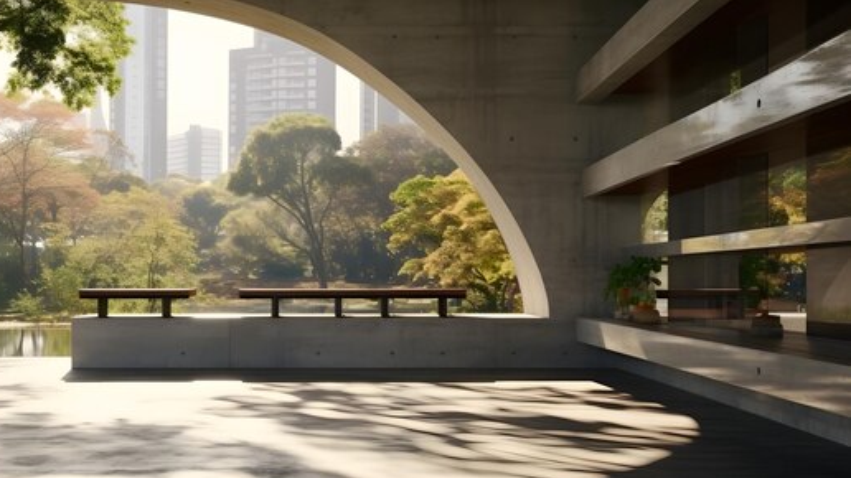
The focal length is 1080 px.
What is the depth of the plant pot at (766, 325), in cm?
851.6
